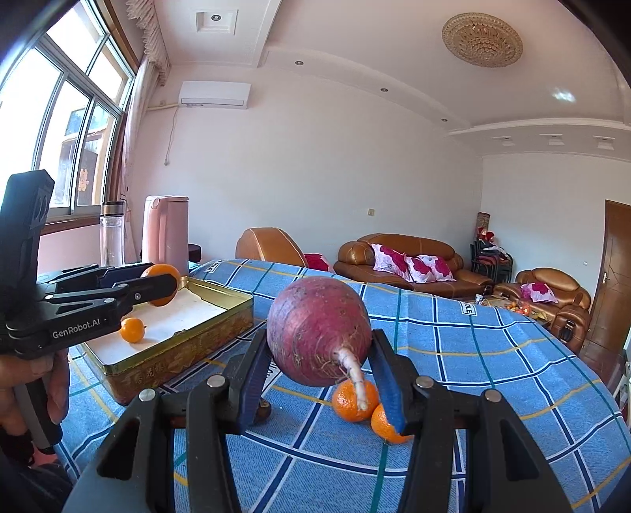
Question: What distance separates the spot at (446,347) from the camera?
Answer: Close to 14.0 in.

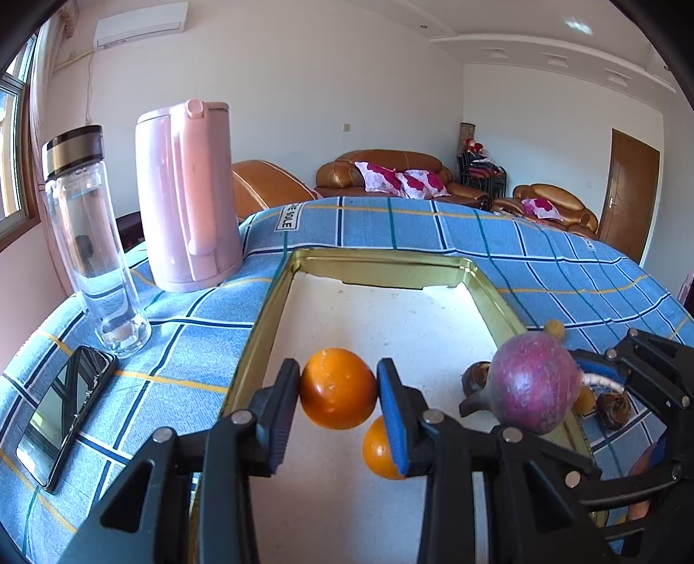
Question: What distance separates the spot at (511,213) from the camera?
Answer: Close to 110.3 in.

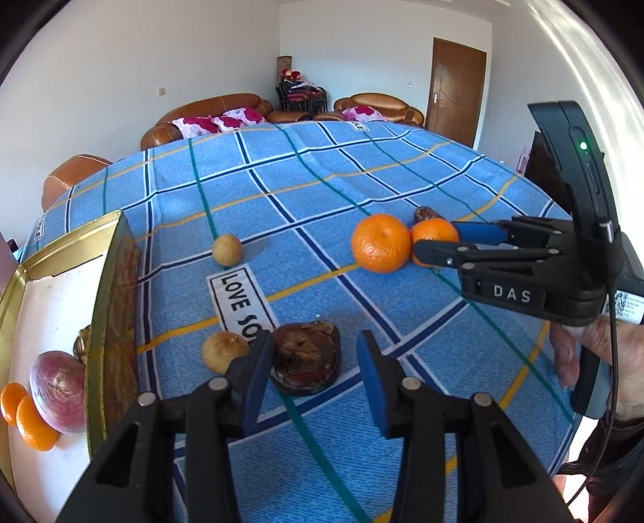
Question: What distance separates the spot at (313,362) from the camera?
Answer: Close to 4.5 in.

